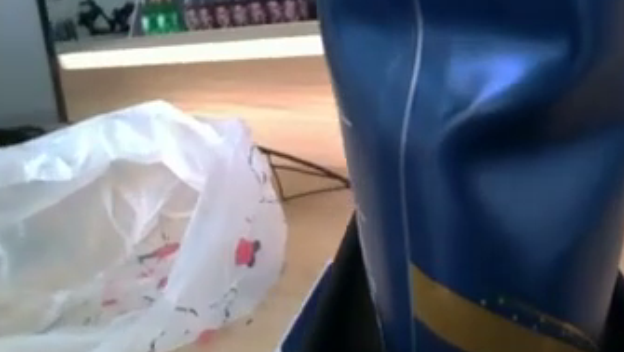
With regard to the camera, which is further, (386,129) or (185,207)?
(185,207)

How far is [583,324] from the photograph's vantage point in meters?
0.059

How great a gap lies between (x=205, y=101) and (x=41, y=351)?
0.451m

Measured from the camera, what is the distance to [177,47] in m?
0.686

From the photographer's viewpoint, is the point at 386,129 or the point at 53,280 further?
the point at 53,280

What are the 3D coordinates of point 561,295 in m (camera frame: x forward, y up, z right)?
(0.056, -0.012, 0.025)

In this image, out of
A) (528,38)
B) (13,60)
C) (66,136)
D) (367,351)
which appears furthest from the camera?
(13,60)

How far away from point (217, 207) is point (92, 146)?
0.532ft

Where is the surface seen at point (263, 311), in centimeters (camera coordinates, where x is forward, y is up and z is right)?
(48.2, -10.7, -3.6)

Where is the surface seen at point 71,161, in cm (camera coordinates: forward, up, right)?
(55.7, 1.1, -19.8)

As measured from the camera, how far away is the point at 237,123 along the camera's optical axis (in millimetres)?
530

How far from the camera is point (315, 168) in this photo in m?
0.754

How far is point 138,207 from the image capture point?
666mm

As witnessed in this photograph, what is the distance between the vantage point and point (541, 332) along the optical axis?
0.191ft

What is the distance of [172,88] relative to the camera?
0.856m

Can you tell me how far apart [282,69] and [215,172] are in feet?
0.965

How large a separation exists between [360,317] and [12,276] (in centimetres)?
54.7

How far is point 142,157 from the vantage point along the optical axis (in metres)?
0.590

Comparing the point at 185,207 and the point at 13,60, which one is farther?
the point at 13,60

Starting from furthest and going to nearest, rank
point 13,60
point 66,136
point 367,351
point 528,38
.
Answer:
point 13,60 > point 66,136 > point 367,351 > point 528,38

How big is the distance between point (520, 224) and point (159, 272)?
1.803 ft

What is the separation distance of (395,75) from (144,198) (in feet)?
2.068

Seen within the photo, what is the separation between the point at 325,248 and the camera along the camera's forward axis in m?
0.570
